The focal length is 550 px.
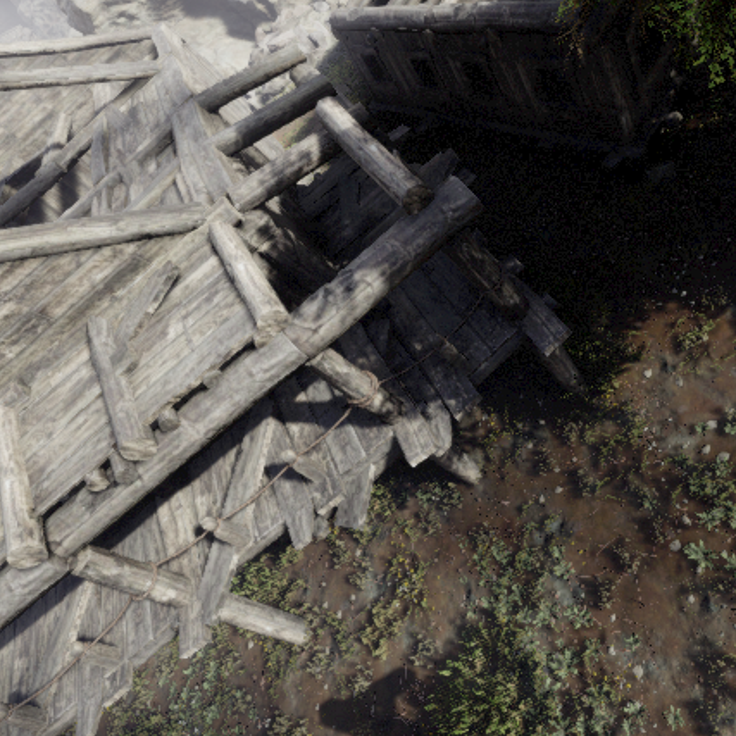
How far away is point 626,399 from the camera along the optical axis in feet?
29.6

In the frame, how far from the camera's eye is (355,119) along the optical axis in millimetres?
7856

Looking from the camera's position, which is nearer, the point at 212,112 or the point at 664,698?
the point at 664,698

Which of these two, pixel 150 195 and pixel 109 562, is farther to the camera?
pixel 150 195

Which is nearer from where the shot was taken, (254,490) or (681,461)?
(681,461)

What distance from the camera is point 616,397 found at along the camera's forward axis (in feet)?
30.0

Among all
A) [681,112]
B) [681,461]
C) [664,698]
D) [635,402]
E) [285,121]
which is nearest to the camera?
[664,698]

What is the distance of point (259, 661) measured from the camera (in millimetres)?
11269

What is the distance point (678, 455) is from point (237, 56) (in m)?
23.9

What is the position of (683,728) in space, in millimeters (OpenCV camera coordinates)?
(3961, 4458, 7061)

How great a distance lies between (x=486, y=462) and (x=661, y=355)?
11.6 ft

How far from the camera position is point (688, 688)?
7.17 m

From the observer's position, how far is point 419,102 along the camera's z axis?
15.0 metres

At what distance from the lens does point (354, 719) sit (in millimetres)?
9613

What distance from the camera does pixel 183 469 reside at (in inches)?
417

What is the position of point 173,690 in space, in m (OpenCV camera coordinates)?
(-3.81, 6.34, 12.06)

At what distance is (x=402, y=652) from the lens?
377 inches

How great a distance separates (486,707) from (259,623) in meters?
4.02

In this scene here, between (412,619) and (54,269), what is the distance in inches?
304

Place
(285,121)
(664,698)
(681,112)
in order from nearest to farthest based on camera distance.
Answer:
1. (664,698)
2. (285,121)
3. (681,112)

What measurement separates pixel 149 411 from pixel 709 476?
7826 mm

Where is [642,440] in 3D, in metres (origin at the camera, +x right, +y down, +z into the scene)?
(4.40, 1.13, 8.63)

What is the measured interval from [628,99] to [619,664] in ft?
31.2
